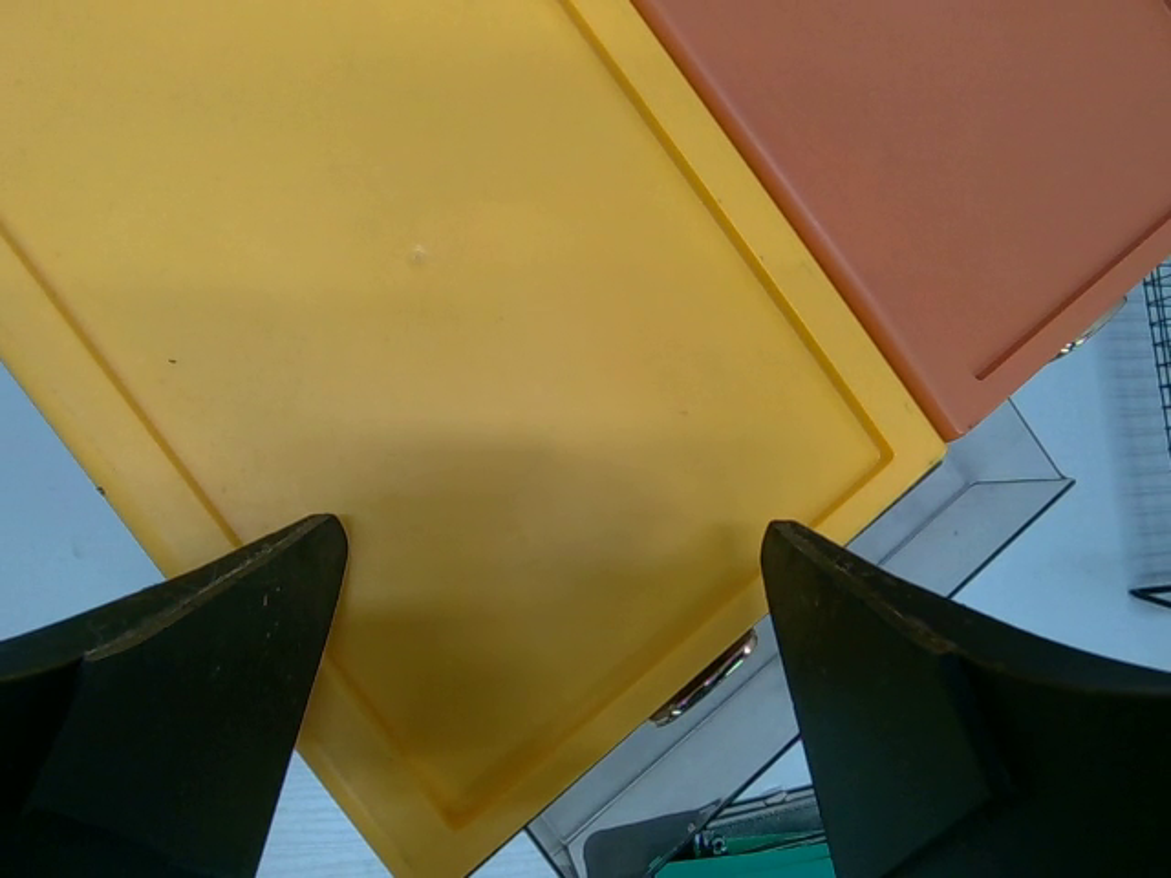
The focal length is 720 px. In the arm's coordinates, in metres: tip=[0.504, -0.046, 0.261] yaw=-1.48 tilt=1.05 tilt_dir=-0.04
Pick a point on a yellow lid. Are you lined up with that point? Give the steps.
Yellow lid: pixel (432, 273)
Spot straight below the gripper: (543, 533)
Error right in the image ≈ -0.026 m
Error up in the image ≈ 0.059 m
Image right, in the arm's axes = (cos(yaw), sin(yaw)) = (cos(-1.48), sin(-1.48)) = (0.091, -0.996)
Image up, in the arm's axes = (-sin(yaw), cos(yaw)) = (0.996, 0.091)
Move = error right × image right + error up × image up = -0.026 × (0.091, -0.996) + 0.059 × (0.996, 0.091) = (0.056, 0.031) m
New position = tip + move = (0.504, -0.046) + (0.056, 0.031) = (0.560, -0.015) m
Length of the move = √(0.056² + 0.031²) = 0.064 m
Lined up (within 0.02 m)? 0.064 ≥ 0.02, so no
